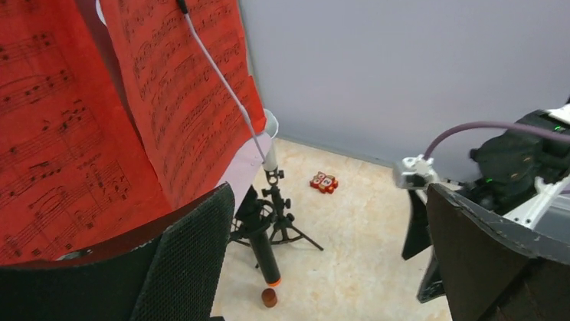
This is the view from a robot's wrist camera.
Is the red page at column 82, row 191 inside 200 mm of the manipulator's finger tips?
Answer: Yes.
